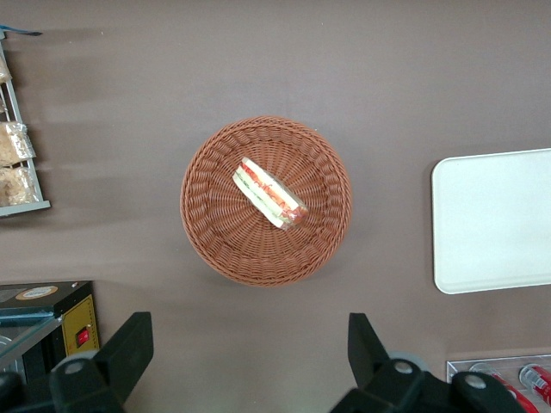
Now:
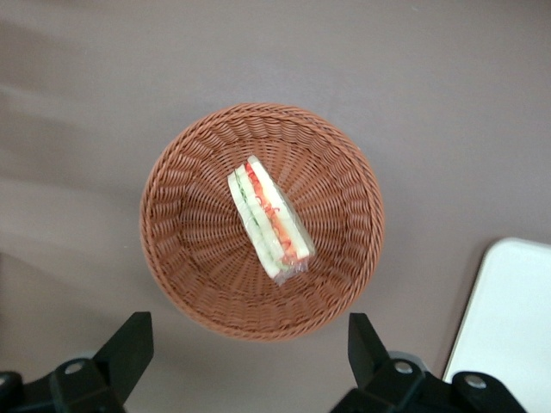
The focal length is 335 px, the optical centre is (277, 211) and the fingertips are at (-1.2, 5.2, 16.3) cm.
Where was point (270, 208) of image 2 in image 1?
[266, 186]
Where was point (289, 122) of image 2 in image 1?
[261, 127]
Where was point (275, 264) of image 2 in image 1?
[278, 219]
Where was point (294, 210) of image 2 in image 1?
[284, 185]
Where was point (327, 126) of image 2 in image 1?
[287, 121]
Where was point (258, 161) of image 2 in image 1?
[249, 159]
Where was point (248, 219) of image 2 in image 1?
[253, 198]
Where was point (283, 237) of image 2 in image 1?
[279, 201]
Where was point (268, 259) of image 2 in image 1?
[273, 217]
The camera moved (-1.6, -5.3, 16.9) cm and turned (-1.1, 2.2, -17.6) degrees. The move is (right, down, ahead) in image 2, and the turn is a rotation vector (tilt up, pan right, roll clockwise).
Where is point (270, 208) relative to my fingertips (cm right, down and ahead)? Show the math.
Match in image 1: (266, 186)
Lens distortion: small
Without the rotation = (266, 186) rotated by (1.1, -2.2, 17.6) degrees = (262, 175)
Shift in y = 175 - 208 = -33 px
Pixels from centre = 175 - 211 = -36 px
Depth = (focal length * move down - pixels from centre * move ahead) / shift = (335 * (-5.3) - (-36) * 16.9) / (-33) = (-1775.5 - (-608.4)) / (-33) = -1167.1 / (-33) = 35.4 cm
Right of the camera = (x - centre x) * depth / focal length = (270 - 277) * 35.4 / 335 = -0.7 cm
Down from the camera = (y - centre y) * depth / focal length = (208 - 211) * 35.4 / 335 = -0.3 cm
From the fingertips = (right, down, depth) - fingertips = (-0.7, -0.3, 35.4) - (-1.2, 5.2, 16.3) = (0.5, -5.5, 19.1) cm
Would closing now pinch that exact spot? no
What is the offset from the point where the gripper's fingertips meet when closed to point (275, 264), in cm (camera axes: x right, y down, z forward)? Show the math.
Match in image 1: (278, 219)
Lens distortion: small
Without the rotation = (278, 219) rotated by (1.1, -2.2, 17.6) degrees = (264, 211)
Shift in y = 211 - 264 = -53 px
Pixels from centre = 211 - 211 = 0 px
Depth = (focal length * move down - pixels from centre * move ahead) / shift = (335 * (-5.3) - 0 * 16.9) / (-53) = (-1775.5 - 0) / (-53) = -1775.5 / (-53) = 33.5 cm
Right of the camera = (x - centre x) * depth / focal length = (275 - 277) * 33.5 / 335 = -0.2 cm
Down from the camera = (y - centre y) * depth / focal length = (264 - 211) * 33.5 / 335 = 5.3 cm
From the fingertips = (right, down, depth) - fingertips = (-0.2, 5.3, 33.5) - (-1.2, 5.2, 16.3) = (1.0, 0.1, 17.2) cm
Would closing now pinch that exact spot? no
